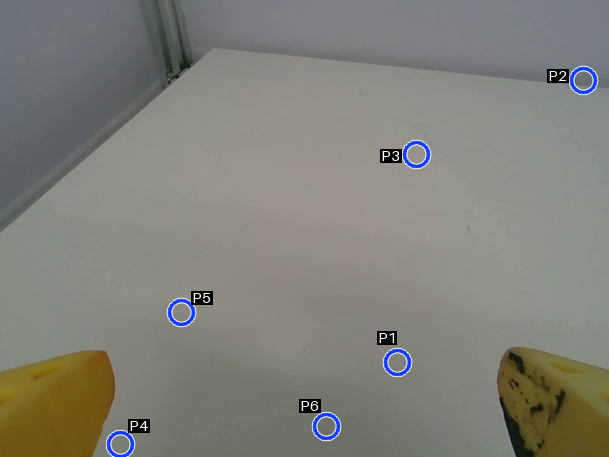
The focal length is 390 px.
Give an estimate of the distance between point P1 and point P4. 12.4 cm
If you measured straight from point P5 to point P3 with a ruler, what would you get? 20.7 cm
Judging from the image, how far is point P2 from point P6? 42.8 cm
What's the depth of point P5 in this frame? 19.8 cm
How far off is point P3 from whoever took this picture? 29.8 cm
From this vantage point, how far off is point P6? 15.9 cm
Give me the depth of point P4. 15.4 cm
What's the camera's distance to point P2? 39.1 cm
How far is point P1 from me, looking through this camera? 17.9 cm
